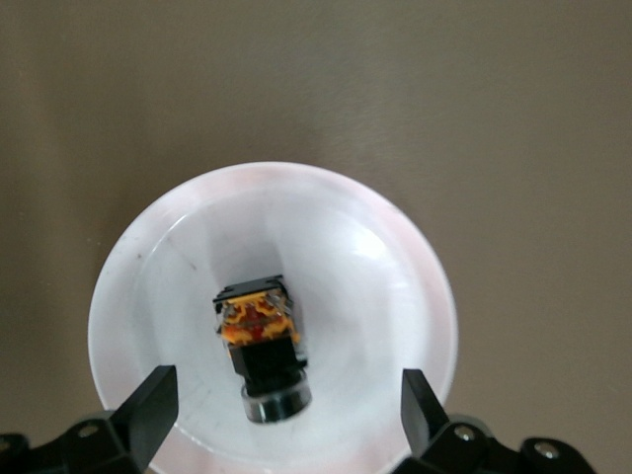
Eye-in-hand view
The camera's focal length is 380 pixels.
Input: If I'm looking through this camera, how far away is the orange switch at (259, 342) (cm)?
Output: 18.1
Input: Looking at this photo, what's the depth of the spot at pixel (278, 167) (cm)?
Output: 18.5
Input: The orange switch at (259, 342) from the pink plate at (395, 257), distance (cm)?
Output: 8.1
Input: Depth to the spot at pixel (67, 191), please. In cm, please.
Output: 19.6
